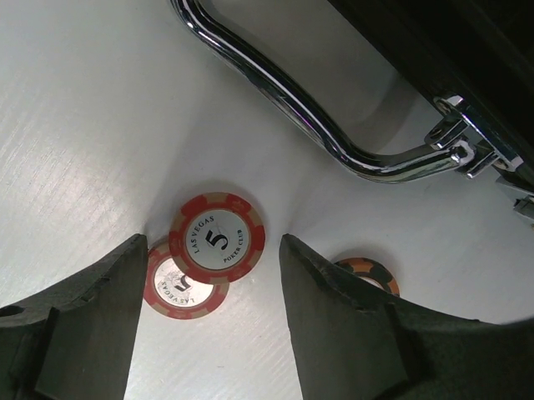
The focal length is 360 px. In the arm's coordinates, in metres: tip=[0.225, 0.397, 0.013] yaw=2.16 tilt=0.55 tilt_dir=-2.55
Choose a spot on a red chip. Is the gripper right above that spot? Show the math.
Red chip: pixel (218, 233)
Where the gripper would land: (213, 236)
Gap right in the image: about 0.002 m
Gap up in the image: about 0.001 m
Image right, in the arm's axes = (cos(yaw), sin(yaw)) = (cos(2.16), sin(2.16)) = (-0.556, 0.831)
Image up, in the arm's axes = (-sin(yaw), cos(yaw)) = (-0.831, -0.556)
Move = gap right * image right + gap up * image up = 0.002 * (-0.556, 0.831) + 0.001 * (-0.831, -0.556) = (-0.002, 0.001) m
New position = tip + move = (0.225, 0.397) + (-0.002, 0.001) = (0.223, 0.398) m
Length of the move = sqrt((-0.002)^2 + 0.001^2) = 0.002 m
Lined up (within 0.02 m)? 0.002 < 0.02, so yes
